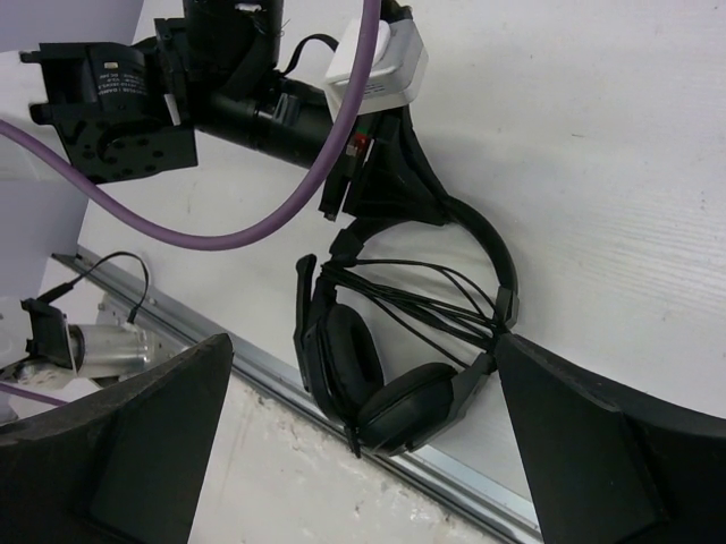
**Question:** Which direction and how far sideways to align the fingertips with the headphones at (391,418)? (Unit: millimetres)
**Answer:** Right 19mm

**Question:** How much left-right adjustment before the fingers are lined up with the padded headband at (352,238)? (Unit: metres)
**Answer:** Left 0.010m

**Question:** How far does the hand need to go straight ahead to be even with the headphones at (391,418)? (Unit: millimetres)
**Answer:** 50mm

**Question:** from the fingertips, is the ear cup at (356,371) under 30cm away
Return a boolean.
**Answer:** True

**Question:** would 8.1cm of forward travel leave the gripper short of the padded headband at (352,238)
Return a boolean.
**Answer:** True

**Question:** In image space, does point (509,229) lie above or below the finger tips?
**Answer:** Above

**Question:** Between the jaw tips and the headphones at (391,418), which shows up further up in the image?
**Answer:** The jaw tips

